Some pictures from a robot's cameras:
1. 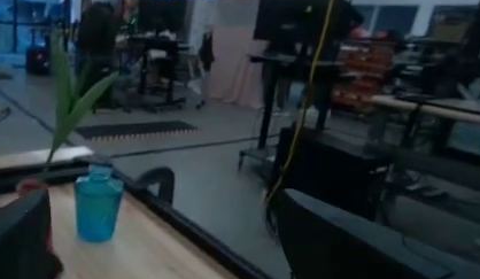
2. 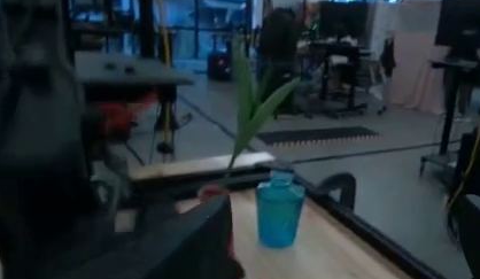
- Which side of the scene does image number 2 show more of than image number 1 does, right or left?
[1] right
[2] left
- [2] left
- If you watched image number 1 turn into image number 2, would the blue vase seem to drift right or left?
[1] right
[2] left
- [1] right
